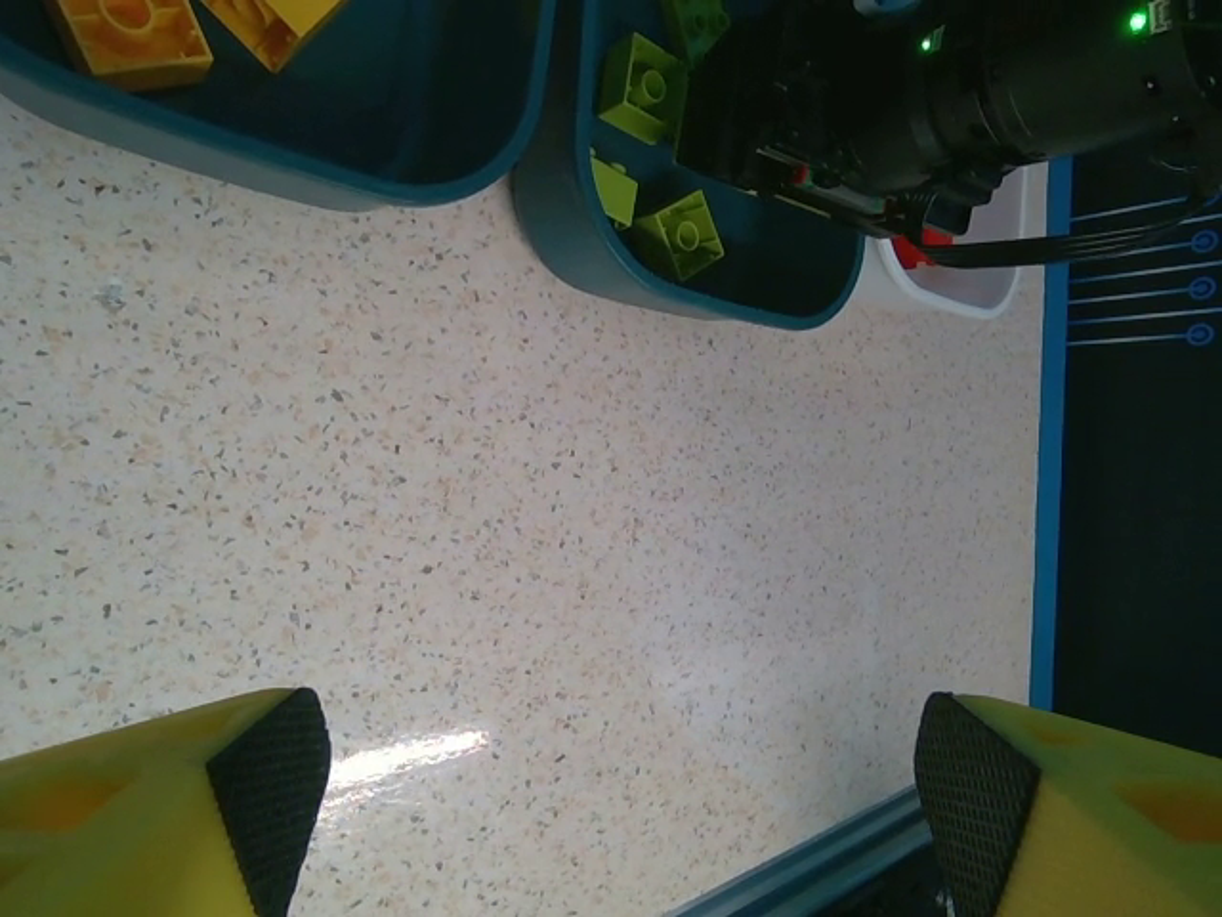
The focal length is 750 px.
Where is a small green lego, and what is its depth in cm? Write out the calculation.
Position in the image: (676, 237)
Edge pixels: (664, 208), (694, 272)
Span in the image = √((694 − 664)² + (272 − 208)²) = 71 px
Physical span ≈ 3.2 cm
Depth = focal length × physical span ÷ span in the image = 750 × 3.2 ÷ 71 = 33.8 cm
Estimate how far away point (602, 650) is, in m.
0.34
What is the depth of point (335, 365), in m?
0.26
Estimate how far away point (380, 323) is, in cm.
27.3
